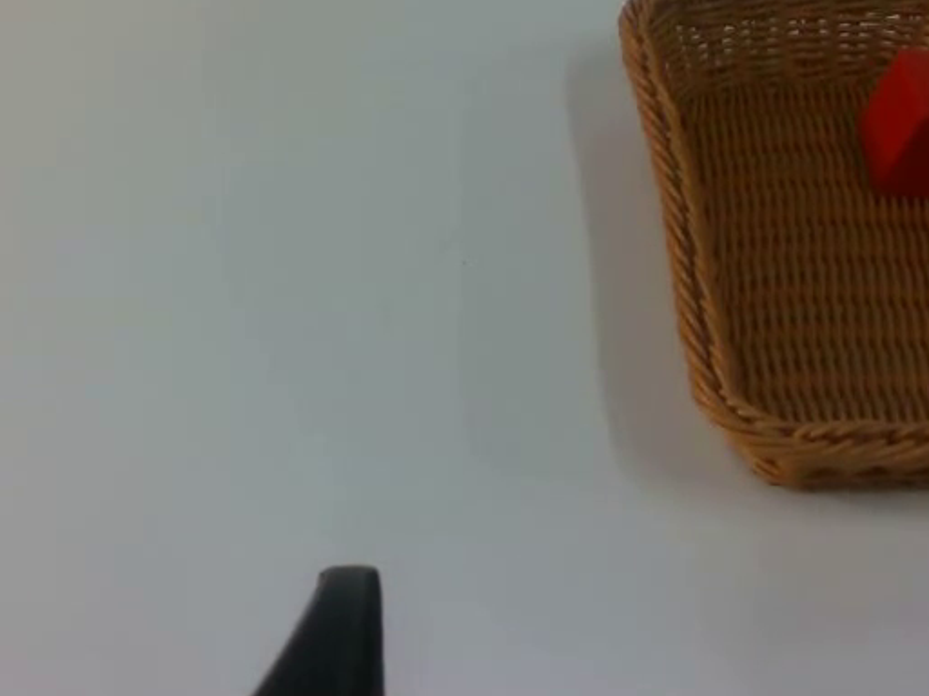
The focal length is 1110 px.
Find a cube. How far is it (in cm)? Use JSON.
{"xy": [915, 122], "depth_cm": 51.8}
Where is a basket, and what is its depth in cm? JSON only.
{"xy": [670, 203], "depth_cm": 48.9}
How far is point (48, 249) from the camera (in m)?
0.553
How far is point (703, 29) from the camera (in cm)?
59.4
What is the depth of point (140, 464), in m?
0.469
